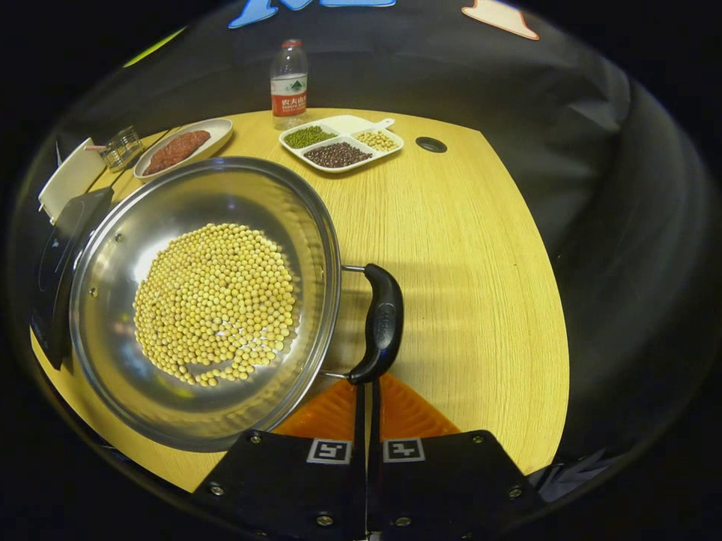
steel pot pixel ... (207,300)
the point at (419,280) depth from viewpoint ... 21.2 cm
